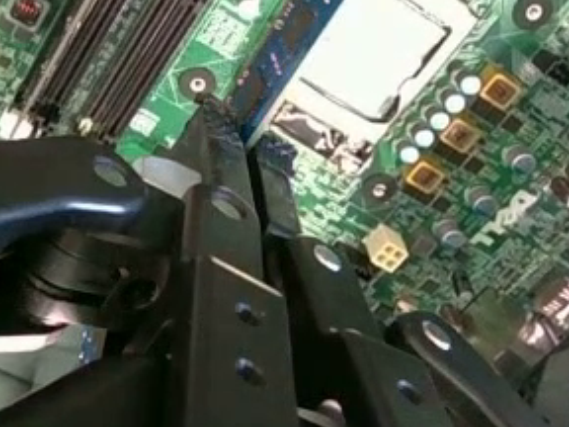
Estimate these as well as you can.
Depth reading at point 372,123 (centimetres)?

The camera is separated from point 372,123 by 26 centimetres.

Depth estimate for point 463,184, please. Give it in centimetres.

The camera sees point 463,184 at a depth of 28 centimetres.

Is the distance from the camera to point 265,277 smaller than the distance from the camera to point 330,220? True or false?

True

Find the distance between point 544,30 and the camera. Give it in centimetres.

The distance between the lens and point 544,30 is 26 centimetres.

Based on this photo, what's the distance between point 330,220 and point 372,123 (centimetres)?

The straight-line distance between point 330,220 and point 372,123 is 4 centimetres.

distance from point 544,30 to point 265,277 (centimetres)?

The real-world distance between point 544,30 and point 265,277 is approximately 17 centimetres.

